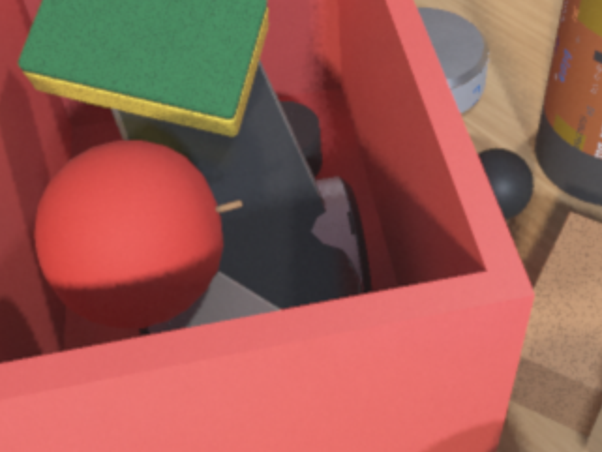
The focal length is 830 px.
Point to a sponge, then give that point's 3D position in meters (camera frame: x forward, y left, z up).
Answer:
(147, 42), at (0.386, 0.069, 0.084)

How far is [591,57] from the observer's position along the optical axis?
414mm

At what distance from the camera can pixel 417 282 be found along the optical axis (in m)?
0.39

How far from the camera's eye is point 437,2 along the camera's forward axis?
0.62 m

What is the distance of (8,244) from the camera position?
384 mm

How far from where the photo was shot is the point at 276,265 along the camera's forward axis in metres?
0.39

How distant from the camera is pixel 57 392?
9.80 inches

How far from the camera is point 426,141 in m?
0.32

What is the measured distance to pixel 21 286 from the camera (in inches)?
15.54

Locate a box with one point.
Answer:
(582,321)
